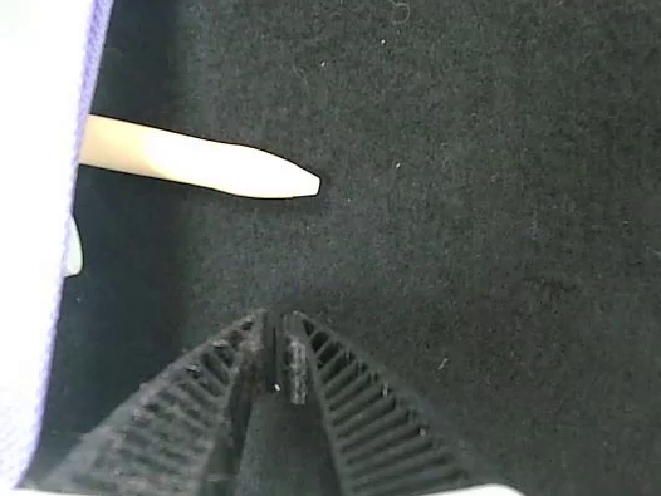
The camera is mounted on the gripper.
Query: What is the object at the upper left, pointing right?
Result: A pale stick with a tapered end
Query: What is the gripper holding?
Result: Nothing
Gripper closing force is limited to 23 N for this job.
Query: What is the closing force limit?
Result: The closing force limit is 23 N.
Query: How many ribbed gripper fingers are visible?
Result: There are two ribbed gripper fingers visible.
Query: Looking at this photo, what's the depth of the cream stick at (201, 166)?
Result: around 6.1 in
